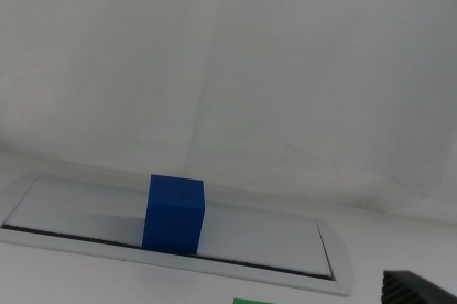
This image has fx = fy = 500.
- What width must the gripper clear to close on the blue cube? Use cm.
= 4.6
- Determine the distance from the grey-framed plate located at column 64, row 221 to the blue cube located at column 174, row 213. Use cm.
= 10.6
